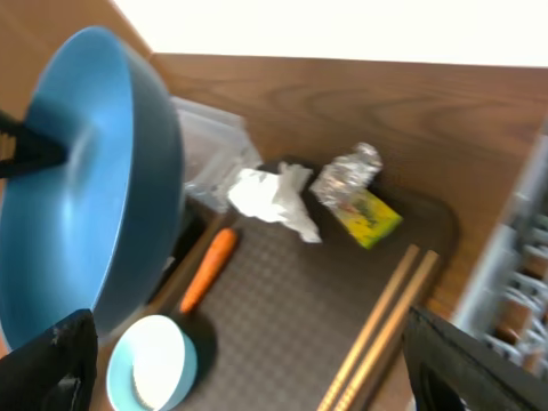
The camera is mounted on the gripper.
<question>In this picture, how far from the camera is pixel 48,109 in mm? Leave out the unit.</question>
<answer>278</answer>
<question>What's the distance from my viewpoint to pixel 32,18 in mm? Leave out the unit.</question>
<answer>813</answer>
<question>I'd like to know how much farther pixel 284,105 is than pixel 98,86 from where the camera is. In mm, please. Leave out the unit.</question>
<answer>407</answer>
<question>Pixel 451,114 — depth in mm? Leave out the unit.</question>
<answer>505</answer>
<question>What's the depth of pixel 5,167 in this frame in mm? Leave out the unit.</question>
<answer>266</answer>
<question>please estimate depth for pixel 50,23
In mm, please. Leave out the unit.</question>
<answer>839</answer>
